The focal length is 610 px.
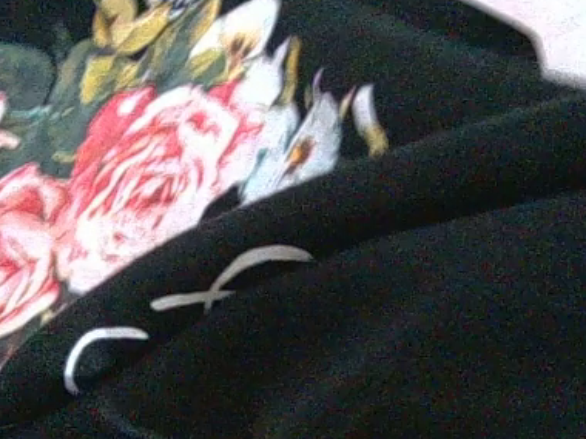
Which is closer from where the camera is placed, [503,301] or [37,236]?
[503,301]

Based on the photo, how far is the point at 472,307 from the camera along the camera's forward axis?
9.0 cm

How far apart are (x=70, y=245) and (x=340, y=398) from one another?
0.141m

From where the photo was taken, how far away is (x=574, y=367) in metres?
0.088

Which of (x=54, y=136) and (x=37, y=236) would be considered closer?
(x=37, y=236)

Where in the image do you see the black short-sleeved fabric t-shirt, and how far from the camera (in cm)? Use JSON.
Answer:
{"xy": [518, 262], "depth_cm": 8.9}

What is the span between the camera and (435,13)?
348 mm

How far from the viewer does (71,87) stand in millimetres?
245

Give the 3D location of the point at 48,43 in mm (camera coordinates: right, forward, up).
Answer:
(-105, 258, 76)

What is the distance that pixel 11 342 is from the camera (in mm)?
174

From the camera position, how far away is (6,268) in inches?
7.51

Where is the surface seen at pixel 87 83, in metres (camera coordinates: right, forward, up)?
(-0.084, 0.245, 0.055)

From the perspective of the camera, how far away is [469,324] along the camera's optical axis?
0.294 ft

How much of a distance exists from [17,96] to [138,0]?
0.222 ft

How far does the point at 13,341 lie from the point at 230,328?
0.102 meters

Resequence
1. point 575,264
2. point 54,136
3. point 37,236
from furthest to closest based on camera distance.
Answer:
1. point 54,136
2. point 37,236
3. point 575,264

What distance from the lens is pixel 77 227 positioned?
0.668ft
